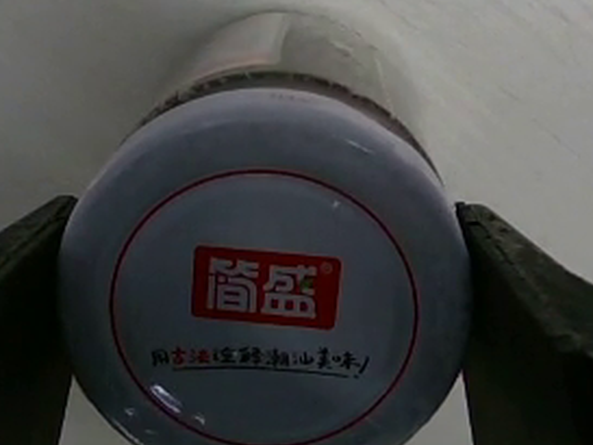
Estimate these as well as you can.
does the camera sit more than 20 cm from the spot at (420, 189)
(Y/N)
N

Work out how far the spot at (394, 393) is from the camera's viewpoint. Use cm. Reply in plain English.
Estimated at 12.2 cm.

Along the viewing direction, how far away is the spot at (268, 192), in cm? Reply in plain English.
Roughly 11.4 cm from the viewpoint.

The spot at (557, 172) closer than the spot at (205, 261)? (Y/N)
N

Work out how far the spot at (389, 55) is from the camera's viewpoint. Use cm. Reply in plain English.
The depth is 20.6 cm.

